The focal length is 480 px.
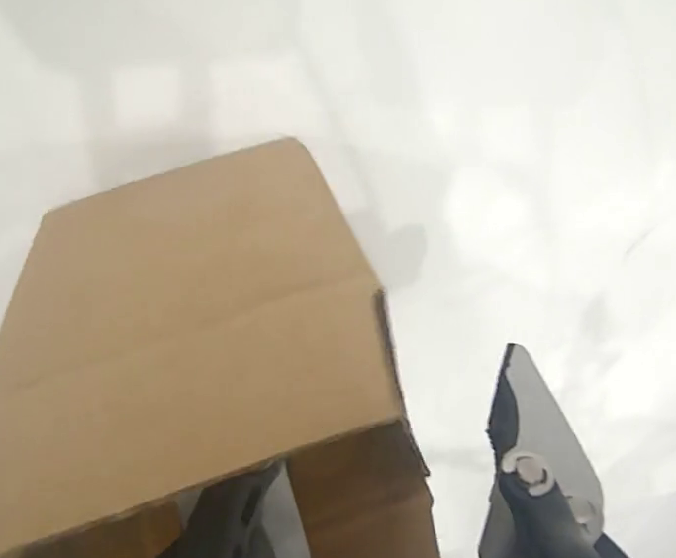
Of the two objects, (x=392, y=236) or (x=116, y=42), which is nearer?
(x=116, y=42)

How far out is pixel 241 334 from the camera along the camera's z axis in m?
0.080

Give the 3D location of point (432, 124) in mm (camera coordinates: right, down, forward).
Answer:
(32, -51, 165)

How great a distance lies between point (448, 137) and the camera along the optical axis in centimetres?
16.9

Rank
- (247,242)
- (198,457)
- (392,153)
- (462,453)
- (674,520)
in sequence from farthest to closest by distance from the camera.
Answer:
(674,520) > (462,453) > (392,153) > (247,242) > (198,457)

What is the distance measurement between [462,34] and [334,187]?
6.1 centimetres

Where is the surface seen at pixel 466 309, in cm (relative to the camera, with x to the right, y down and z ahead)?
(5.9, 1.4, 21.5)

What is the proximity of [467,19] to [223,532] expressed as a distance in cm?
15.3

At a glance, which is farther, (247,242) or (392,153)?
(392,153)

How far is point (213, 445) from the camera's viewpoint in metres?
0.062

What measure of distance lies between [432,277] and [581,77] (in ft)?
0.293

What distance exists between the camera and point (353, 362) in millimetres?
71

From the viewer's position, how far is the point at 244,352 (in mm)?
76

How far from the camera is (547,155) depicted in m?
0.182

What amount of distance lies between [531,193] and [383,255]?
65mm

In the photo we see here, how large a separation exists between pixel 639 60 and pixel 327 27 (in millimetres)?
115

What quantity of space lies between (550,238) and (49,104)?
0.603 ft

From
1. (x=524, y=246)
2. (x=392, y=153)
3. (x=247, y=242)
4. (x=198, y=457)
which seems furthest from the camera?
(x=524, y=246)

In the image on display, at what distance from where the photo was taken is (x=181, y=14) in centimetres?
13.4

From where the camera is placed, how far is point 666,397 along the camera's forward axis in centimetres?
31.7

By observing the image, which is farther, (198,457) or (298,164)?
(298,164)

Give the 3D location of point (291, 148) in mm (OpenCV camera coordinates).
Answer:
(-13, -38, 150)

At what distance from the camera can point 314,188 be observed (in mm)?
126
